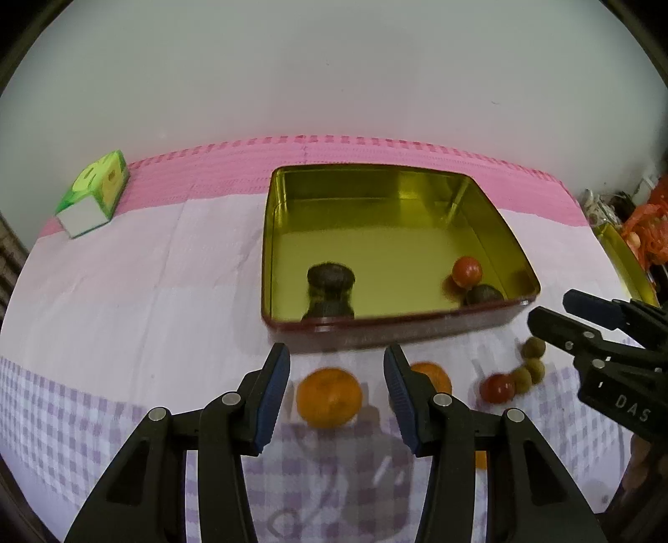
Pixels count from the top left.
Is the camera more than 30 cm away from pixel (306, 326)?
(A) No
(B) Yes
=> (A)
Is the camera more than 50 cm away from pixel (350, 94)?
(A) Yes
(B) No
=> (B)
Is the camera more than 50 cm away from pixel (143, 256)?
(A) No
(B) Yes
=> (A)
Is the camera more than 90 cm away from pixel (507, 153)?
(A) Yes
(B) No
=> (B)
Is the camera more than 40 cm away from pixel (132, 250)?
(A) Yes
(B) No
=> (B)
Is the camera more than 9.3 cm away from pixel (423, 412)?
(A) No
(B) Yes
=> (A)
